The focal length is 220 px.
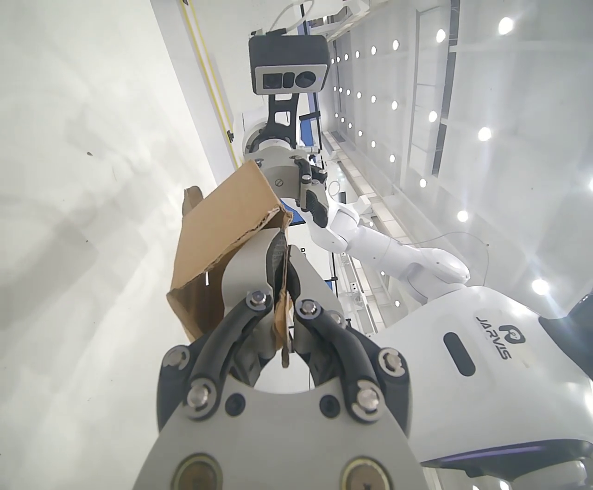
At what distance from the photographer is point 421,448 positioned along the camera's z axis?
31.1cm

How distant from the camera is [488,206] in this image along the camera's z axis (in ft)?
11.85

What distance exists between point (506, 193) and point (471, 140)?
3.568 feet

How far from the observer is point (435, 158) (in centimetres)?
454.6

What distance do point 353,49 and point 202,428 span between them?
27.574 feet

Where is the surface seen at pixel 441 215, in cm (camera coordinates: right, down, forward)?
(341.3, -71.6, 465.2)

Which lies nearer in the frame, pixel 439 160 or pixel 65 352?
pixel 65 352

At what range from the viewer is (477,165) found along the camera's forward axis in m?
3.65

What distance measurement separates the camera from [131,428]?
244mm

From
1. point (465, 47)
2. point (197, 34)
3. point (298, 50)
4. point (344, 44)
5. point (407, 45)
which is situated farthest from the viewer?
point (344, 44)

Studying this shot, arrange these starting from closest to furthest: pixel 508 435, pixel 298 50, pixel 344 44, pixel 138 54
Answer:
pixel 298 50 → pixel 508 435 → pixel 138 54 → pixel 344 44

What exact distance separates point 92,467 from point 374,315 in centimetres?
575.9

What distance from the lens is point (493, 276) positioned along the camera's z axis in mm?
3779

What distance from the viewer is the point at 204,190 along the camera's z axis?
1.839ft

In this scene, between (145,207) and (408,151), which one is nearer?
(145,207)

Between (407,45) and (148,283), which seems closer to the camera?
(148,283)

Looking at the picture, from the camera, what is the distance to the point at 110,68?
0.29 metres

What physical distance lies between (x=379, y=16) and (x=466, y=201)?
4712 mm

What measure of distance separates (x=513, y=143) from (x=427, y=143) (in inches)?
69.62

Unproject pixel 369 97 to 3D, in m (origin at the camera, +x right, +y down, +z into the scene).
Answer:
(2.389, -4.188, 5.950)

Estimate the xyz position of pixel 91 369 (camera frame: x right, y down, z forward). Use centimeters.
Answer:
(-19.7, 12.4, 21.5)

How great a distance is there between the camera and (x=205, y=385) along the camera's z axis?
60 millimetres

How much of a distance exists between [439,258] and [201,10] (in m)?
3.12
